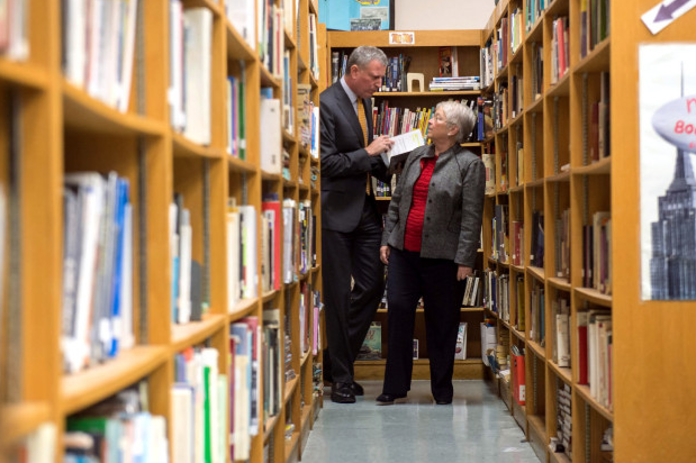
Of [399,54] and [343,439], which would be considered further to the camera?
[399,54]

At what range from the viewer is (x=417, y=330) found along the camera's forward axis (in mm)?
5990

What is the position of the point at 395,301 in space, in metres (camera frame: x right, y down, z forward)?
(0.26, 0.38, 4.59)

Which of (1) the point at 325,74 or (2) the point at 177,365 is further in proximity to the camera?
(1) the point at 325,74

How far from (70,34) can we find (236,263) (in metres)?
1.17

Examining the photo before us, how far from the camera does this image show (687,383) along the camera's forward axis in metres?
2.26

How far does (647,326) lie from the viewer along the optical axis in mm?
2285

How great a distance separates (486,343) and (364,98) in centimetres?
172

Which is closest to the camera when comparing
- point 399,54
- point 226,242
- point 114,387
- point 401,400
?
point 114,387

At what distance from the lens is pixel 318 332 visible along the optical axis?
444 cm

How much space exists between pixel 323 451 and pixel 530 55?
202 centimetres

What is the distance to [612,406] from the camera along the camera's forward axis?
2343 millimetres

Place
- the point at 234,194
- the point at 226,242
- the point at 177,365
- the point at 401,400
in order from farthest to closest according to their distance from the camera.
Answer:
the point at 401,400, the point at 234,194, the point at 226,242, the point at 177,365

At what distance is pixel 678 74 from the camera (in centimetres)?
226

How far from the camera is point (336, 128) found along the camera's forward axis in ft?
15.6

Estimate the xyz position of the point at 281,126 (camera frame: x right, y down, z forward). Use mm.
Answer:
(-236, -374, 3012)

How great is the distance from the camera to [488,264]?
556 cm

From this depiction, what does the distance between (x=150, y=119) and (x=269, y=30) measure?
1493mm

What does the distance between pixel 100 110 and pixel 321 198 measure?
3.53 meters

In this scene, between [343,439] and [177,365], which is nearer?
[177,365]

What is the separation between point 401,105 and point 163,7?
465 centimetres

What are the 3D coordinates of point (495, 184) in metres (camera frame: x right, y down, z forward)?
(0.92, -0.29, 5.25)

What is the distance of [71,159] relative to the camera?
146cm
